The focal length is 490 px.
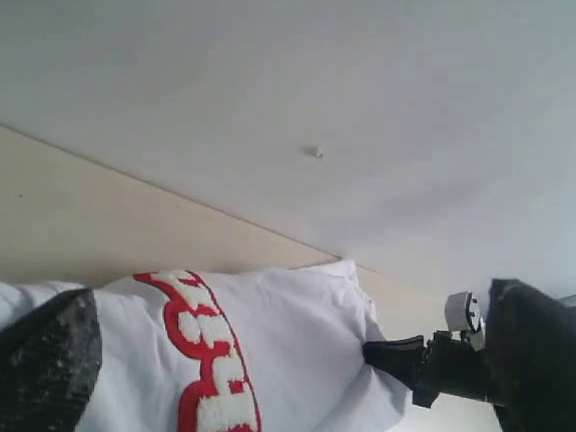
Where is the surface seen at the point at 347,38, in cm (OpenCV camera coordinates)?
(3.8, -11.5, 31.4)

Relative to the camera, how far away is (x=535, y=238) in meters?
0.750

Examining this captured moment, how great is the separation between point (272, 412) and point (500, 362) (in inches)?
14.76

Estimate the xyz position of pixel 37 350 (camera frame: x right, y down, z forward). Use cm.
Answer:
(-4.7, 2.5, 9.5)

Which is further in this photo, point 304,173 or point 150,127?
point 304,173

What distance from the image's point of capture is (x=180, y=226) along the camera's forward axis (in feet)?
1.489

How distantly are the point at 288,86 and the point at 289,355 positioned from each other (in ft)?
0.947

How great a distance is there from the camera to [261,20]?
0.944ft

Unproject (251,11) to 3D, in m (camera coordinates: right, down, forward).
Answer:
(-0.021, -0.118, 0.280)

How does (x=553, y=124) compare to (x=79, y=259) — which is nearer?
(x=79, y=259)

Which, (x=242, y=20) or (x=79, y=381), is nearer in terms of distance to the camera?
(x=79, y=381)

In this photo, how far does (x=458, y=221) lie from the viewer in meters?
0.642

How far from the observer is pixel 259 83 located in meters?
0.341

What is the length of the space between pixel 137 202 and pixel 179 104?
0.112 m

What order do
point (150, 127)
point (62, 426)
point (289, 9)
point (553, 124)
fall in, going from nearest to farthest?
point (62, 426) → point (289, 9) → point (150, 127) → point (553, 124)

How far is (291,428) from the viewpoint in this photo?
47.0 centimetres

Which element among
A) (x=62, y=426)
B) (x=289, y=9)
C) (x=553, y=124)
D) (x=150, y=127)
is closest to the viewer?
(x=62, y=426)

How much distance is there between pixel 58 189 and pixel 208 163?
12.2cm

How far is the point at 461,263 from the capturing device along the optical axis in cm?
80.7

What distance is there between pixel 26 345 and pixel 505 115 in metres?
0.430

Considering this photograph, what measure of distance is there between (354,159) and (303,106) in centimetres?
10.4

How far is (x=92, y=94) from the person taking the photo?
1.052ft

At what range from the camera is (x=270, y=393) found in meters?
0.466
